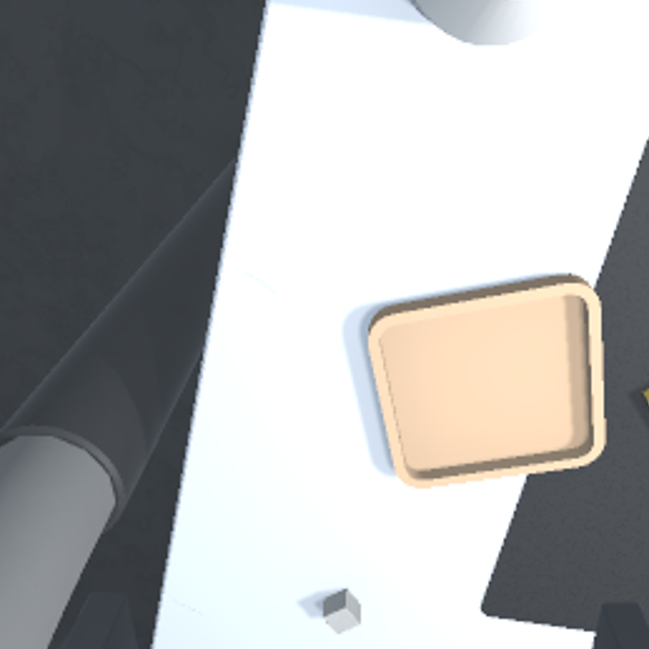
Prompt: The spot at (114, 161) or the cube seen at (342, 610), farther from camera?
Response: The spot at (114, 161)

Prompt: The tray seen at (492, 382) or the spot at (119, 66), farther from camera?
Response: The spot at (119, 66)

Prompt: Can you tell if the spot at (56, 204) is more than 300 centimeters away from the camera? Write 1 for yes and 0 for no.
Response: 0

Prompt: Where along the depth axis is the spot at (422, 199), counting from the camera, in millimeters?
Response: About 375 millimeters

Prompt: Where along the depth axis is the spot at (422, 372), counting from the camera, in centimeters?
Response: About 41.0 centimeters

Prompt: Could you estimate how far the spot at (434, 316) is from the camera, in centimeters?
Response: About 38.5 centimeters

